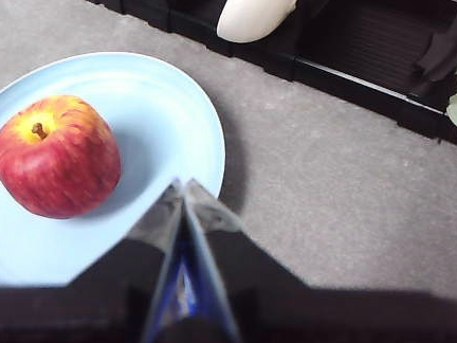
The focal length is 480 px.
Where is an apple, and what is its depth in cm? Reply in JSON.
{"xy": [56, 162], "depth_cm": 26.3}
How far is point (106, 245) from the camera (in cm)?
29.6
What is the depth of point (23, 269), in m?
0.29
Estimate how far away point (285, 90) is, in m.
0.35
